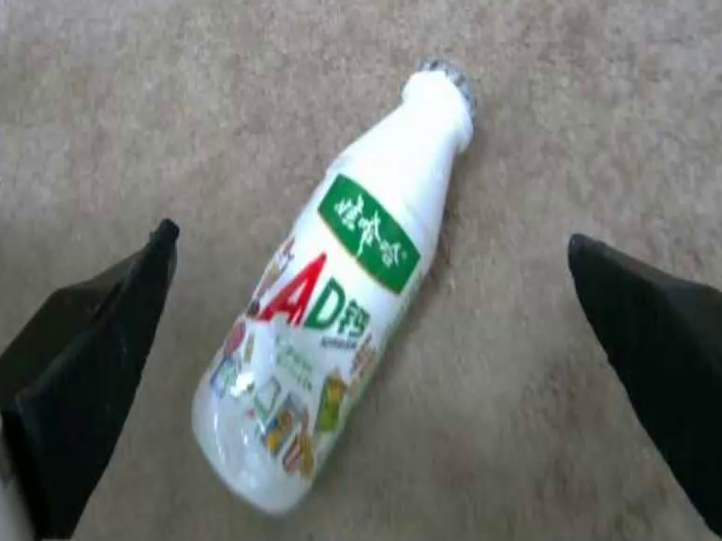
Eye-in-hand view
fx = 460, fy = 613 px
Q: Measure the small white bottle @ (331,332) to point (371,342), straight line.
A: 1.6 centimetres
Q: If you measured straight from point (676,363) to point (681,301) with a ruler, what would you get?
A: 0.9 centimetres
Q: Tell me the distance between point (413,241) and point (55,371).
1. 60.2 centimetres
2. 12.0 centimetres
3. 20.6 centimetres
4. 35.2 centimetres
A: 2
Q: Work out whether point (82,348) or the small white bottle @ (331,332) is the more distant one.
1. point (82,348)
2. the small white bottle @ (331,332)
A: 2
Q: From where this photo was taken, how far away is point (681,301)?
1. 2.6 centimetres
2. 4.8 centimetres
3. 9.0 centimetres
4. 16.9 centimetres
A: 3
Q: Need depth of point (676,363) from the camera.
1. 8.9 centimetres
2. 52.9 centimetres
3. 16.1 centimetres
4. 29.2 centimetres
A: 1
